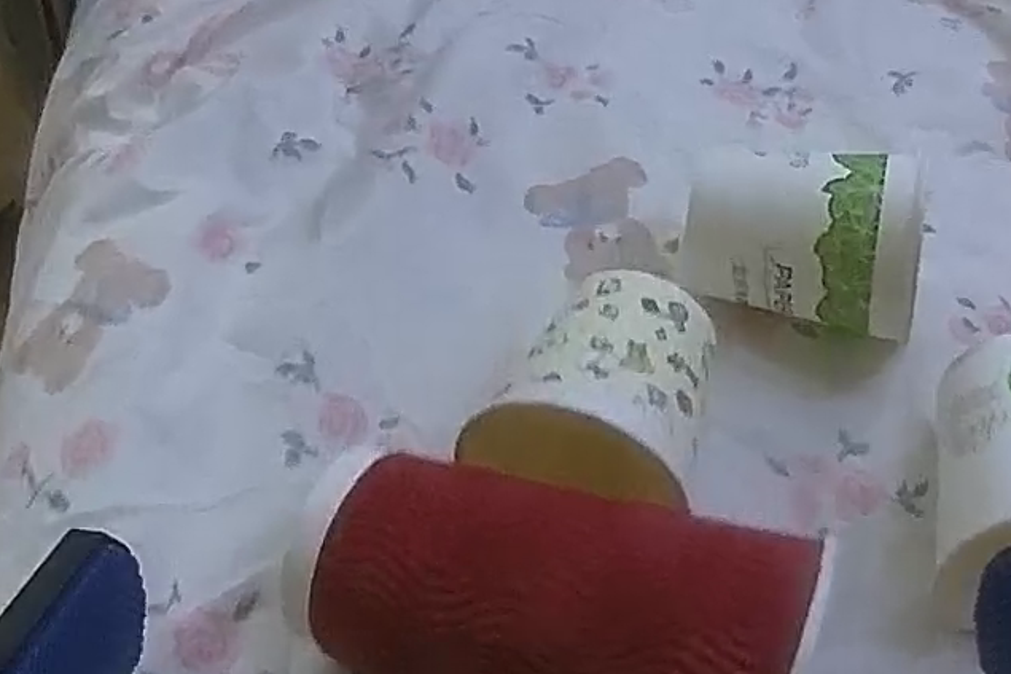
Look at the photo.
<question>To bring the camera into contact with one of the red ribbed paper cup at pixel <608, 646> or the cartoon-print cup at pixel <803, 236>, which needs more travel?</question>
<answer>the cartoon-print cup</answer>
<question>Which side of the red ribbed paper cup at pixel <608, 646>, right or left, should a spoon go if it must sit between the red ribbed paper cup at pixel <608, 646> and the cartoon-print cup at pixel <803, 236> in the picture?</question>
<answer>right</answer>
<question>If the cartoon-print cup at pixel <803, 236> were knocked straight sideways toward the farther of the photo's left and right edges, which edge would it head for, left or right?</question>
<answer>left</answer>
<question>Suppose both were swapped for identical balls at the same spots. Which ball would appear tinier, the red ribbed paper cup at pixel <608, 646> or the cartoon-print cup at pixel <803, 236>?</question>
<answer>the cartoon-print cup</answer>
